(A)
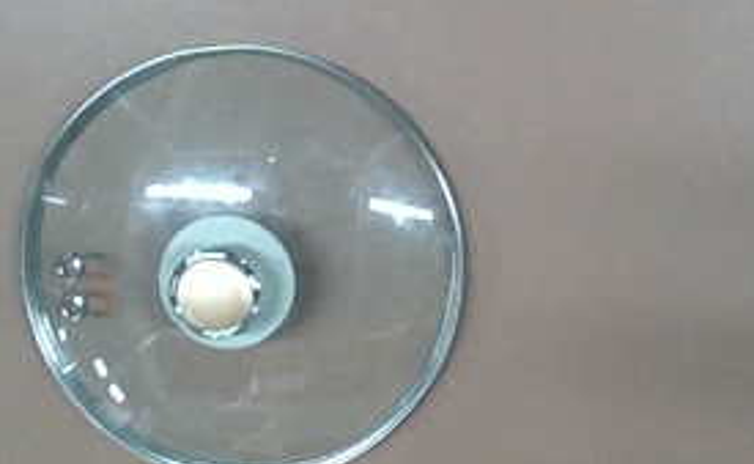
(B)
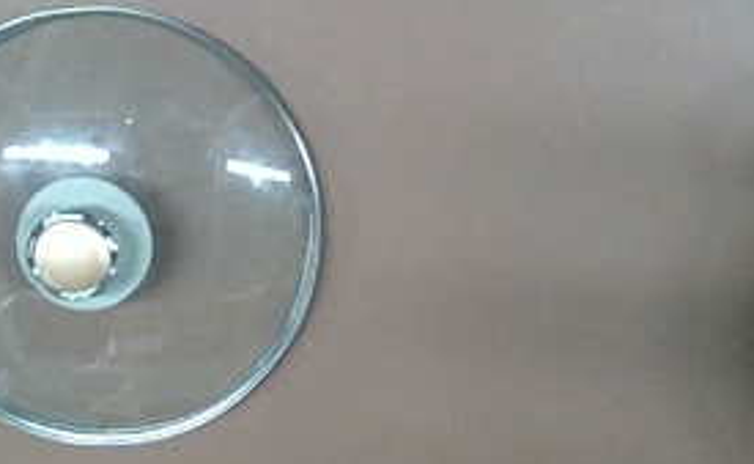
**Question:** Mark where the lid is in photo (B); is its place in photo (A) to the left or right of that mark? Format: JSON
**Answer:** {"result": "right"}

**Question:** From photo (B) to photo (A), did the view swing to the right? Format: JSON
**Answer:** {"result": "no"}

